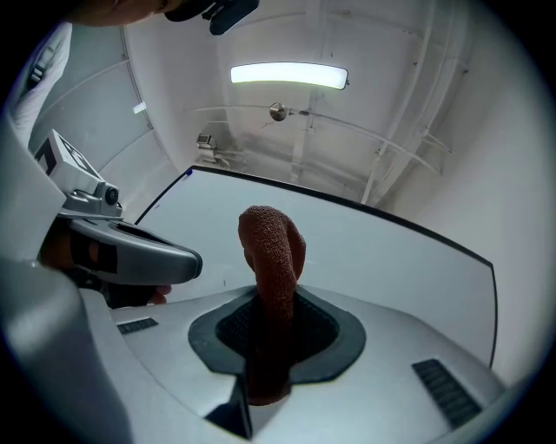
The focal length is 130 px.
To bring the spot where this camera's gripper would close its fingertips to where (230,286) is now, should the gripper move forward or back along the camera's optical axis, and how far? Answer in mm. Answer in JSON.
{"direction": "forward", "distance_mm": 95}

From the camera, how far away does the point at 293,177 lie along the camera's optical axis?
255.5 cm

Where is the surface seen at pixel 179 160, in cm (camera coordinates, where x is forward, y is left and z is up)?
(207.7, 195.5, 119.5)

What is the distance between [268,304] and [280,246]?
41mm

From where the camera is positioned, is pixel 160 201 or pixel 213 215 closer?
pixel 213 215

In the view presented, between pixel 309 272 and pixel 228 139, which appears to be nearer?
pixel 309 272

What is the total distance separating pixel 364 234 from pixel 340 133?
209.5 cm

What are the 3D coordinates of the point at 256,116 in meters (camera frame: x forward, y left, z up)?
(2.041, 0.417, 1.955)

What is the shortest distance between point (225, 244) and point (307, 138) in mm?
2316

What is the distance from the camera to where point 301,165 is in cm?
231.5

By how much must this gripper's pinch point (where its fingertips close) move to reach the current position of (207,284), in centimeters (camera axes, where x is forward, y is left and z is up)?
(9.9, 12.2, -5.9)

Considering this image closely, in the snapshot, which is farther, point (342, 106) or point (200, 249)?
point (342, 106)

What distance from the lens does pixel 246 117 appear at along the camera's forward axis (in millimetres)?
2122

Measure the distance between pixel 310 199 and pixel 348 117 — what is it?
79.00 inches

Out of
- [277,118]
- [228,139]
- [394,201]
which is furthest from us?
[228,139]

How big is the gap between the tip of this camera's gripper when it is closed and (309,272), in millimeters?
120

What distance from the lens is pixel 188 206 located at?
0.325 metres

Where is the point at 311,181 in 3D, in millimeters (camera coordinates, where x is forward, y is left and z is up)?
(2600, -663, 825)

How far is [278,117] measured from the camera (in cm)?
114.2

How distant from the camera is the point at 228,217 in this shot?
0.289m

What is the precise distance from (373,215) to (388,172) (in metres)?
1.979

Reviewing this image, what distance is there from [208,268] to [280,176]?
108.18 inches

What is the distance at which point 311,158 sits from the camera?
7.317ft

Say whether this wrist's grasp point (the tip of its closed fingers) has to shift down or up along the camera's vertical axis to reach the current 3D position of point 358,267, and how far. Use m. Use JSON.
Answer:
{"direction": "down", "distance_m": 0.027}

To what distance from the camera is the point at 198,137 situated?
2.205m

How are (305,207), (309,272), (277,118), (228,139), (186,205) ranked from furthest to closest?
(228,139) → (277,118) → (186,205) → (305,207) → (309,272)

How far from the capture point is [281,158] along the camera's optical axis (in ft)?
8.368
